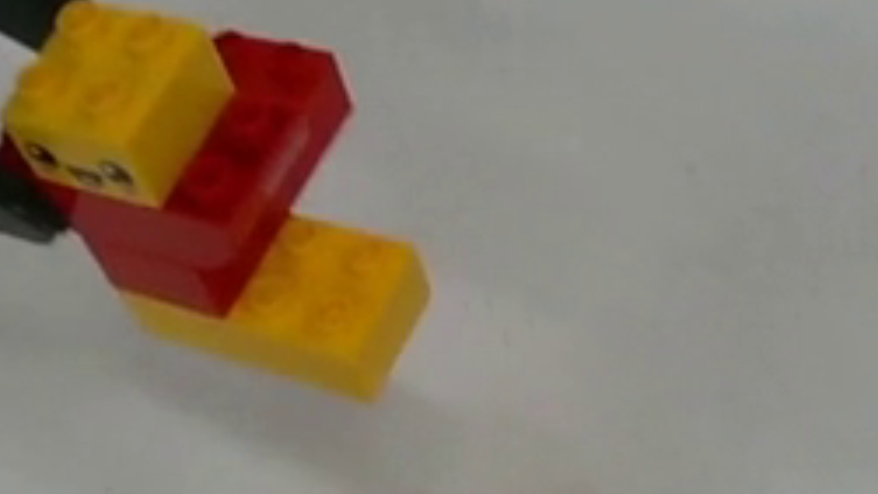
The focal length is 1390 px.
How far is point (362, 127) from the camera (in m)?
0.443
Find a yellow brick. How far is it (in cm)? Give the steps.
Position in the image: (330, 310)
Endpoints: (254, 366), (300, 219)
Size in the image = √((300 - 254)² + (366 - 219)²) = 154 px
Real size ≈ 3.5 cm
Distance from the camera = focal length × real size / size in the image = 1390 × 3.5 / 154 = 31.6 cm
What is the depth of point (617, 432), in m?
0.396
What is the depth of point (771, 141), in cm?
40.1
